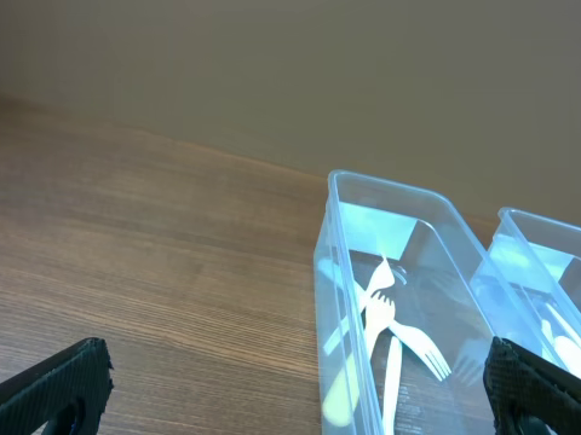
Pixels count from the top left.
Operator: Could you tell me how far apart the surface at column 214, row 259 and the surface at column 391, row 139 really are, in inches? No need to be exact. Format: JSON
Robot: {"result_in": 13}
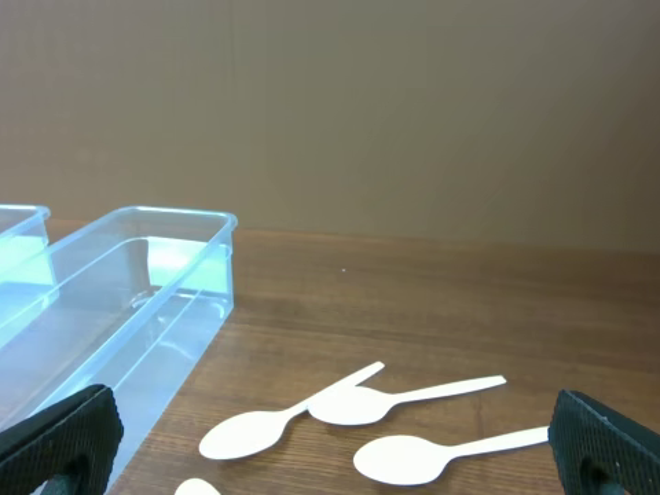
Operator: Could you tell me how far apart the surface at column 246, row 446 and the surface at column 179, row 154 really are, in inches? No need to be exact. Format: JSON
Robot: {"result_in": 17}
